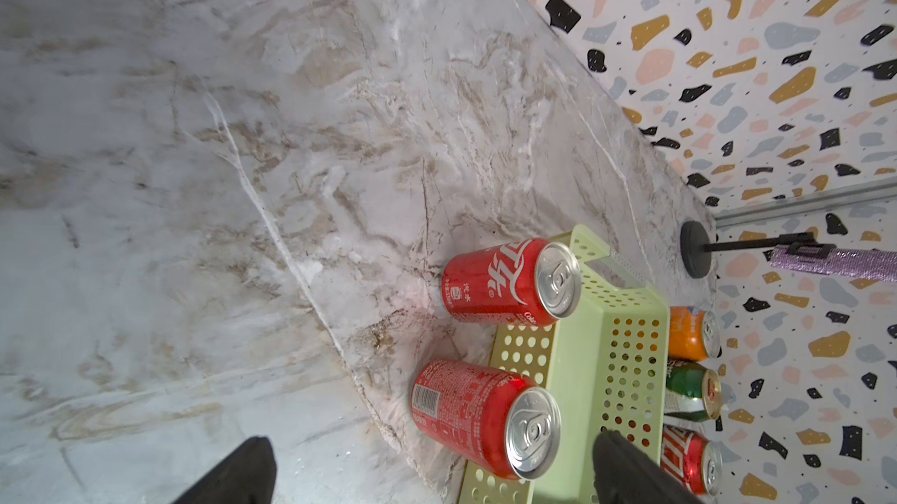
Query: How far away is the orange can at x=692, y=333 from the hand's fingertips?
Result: 42.6 cm.
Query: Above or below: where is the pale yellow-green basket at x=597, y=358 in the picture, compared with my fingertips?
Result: Above.
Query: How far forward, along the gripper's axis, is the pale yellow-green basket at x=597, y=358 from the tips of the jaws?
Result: 27.5 cm.
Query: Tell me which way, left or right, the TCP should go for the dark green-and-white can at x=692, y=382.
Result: Right.
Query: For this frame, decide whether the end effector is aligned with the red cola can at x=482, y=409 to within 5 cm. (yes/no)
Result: No.
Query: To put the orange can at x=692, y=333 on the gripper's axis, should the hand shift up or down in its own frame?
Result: Down.
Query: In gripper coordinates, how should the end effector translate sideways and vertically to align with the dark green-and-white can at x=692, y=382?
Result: Right 29.7 cm; down 19.7 cm.
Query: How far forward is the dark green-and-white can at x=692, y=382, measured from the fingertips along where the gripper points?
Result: 21.8 cm.
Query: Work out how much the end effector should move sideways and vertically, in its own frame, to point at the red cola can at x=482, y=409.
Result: Right 3.4 cm; down 9.9 cm.
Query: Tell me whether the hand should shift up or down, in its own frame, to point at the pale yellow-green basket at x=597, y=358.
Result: Down.
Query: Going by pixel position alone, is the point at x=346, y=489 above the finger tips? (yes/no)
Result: No.
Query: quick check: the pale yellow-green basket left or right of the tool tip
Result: Right.
